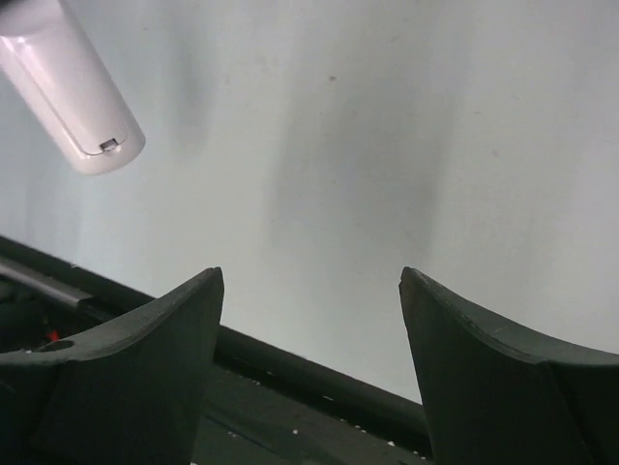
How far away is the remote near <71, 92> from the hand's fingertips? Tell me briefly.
16.4 cm.
